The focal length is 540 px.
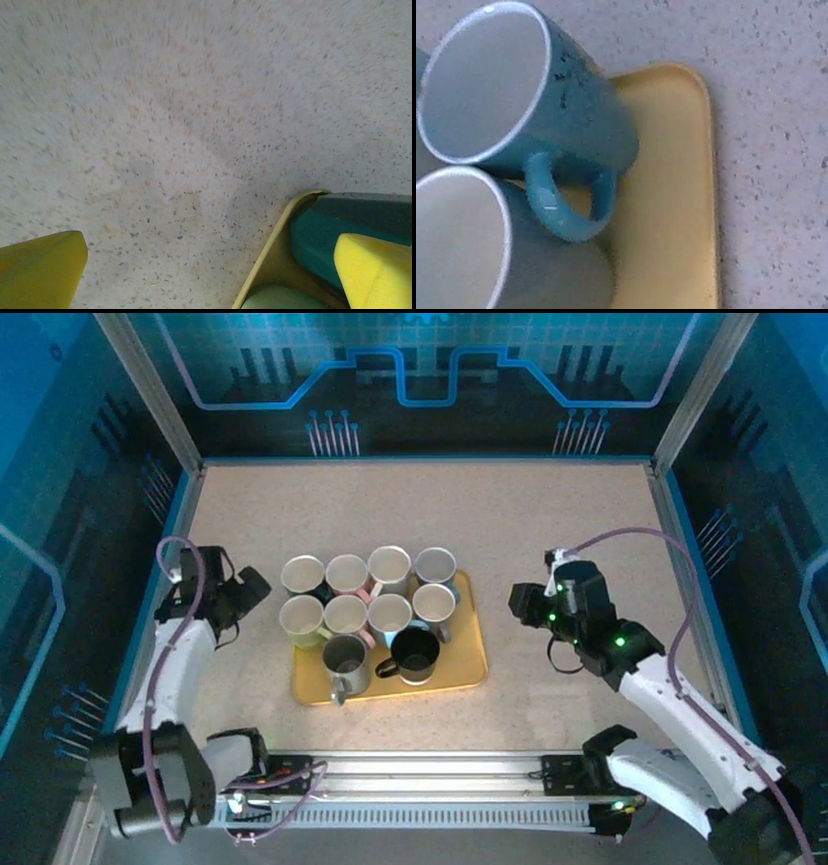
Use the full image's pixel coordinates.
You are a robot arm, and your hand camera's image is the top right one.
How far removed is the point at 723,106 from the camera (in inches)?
12.05

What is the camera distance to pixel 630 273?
298 mm

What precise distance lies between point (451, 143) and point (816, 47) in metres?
0.198

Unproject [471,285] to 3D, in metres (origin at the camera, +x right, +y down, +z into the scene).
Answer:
(-0.076, 0.066, 0.283)

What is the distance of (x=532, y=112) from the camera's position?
232 mm

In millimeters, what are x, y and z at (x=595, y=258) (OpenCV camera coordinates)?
(-13, 53, 281)

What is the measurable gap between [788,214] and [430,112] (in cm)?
18.5

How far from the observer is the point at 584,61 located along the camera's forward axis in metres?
0.264

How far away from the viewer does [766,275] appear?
26.2 centimetres

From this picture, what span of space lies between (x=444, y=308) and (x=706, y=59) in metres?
0.196

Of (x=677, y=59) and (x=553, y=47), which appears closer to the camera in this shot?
(x=553, y=47)

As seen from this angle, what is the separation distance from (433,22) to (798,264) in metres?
0.377

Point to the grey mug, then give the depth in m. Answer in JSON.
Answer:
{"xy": [455, 266], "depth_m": 0.278}

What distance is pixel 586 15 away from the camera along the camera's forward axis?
0.388 metres

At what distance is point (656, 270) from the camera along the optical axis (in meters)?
0.291

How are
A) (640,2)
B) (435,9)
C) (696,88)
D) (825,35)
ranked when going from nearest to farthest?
(825,35) → (696,88) → (640,2) → (435,9)

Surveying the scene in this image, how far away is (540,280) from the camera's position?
23.4 cm

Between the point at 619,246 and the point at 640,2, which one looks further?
the point at 640,2
